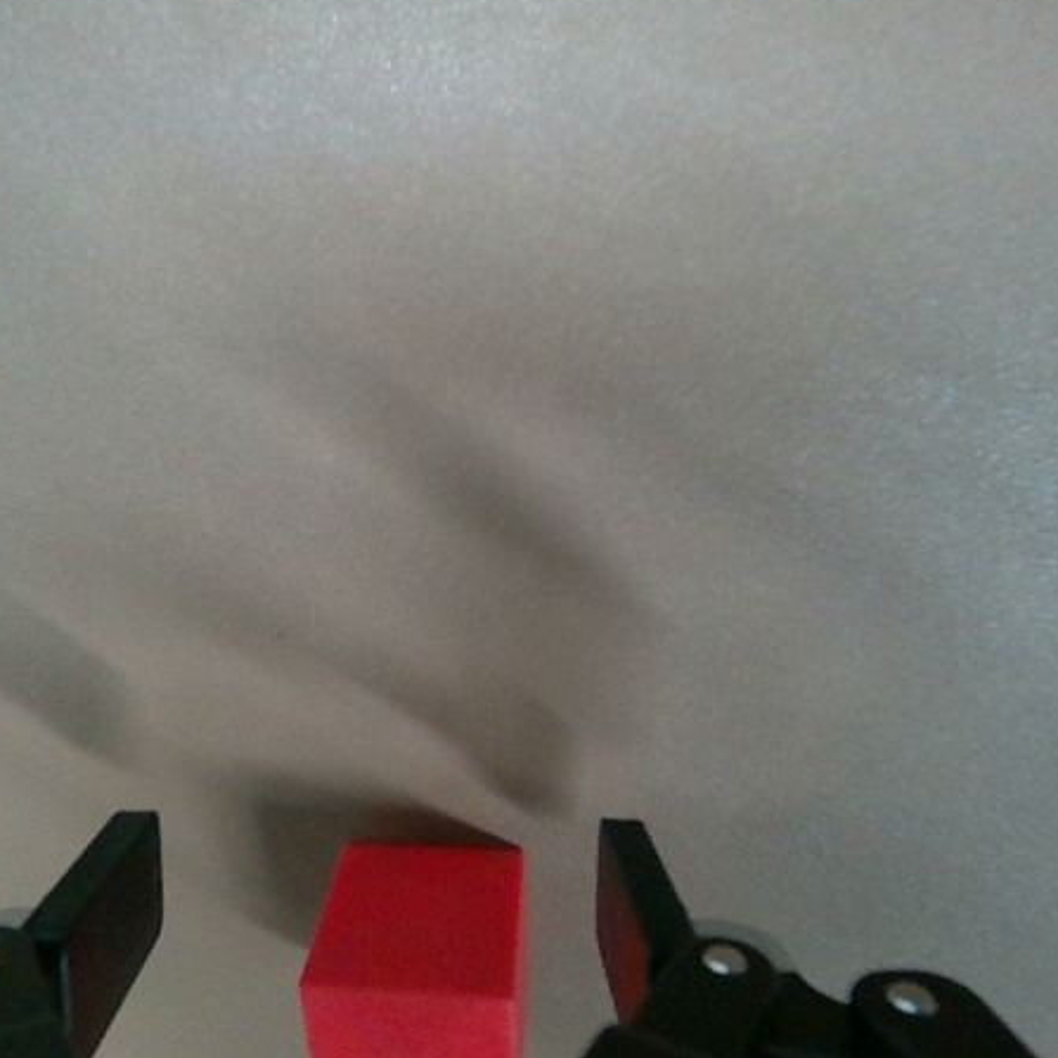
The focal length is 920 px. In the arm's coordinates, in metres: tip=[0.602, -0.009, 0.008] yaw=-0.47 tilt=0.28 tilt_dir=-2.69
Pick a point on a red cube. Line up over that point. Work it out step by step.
Red cube: at (417, 971)
Spot straight below the gripper: (378, 889)
Error right in the picture: about 0.012 m
Error up in the picture: about 0.009 m, after correcting for the viewing angle (in raw pixels, the point is below the landing spot)
Picture right, in the arm's axes = (cos(yaw), sin(yaw)) = (cos(-0.47), sin(-0.47)) = (0.892, -0.453)
Picture up, in the arm's axes = (-sin(yaw), cos(yaw)) = (0.453, 0.892)
Move = error right * picture right + error up * picture up = 0.012 * (0.892, -0.453) + 0.009 * (0.453, 0.892) = (0.015, 0.003) m
Target = tip + move = (0.602, -0.009) + (0.015, 0.003) = (0.617, -0.006) m
Length of the move = sqrt(0.015^2 + 0.003^2) = 0.015 m
Lined up before the move (within 0.02 m)? 0.015 < 0.02, so yes
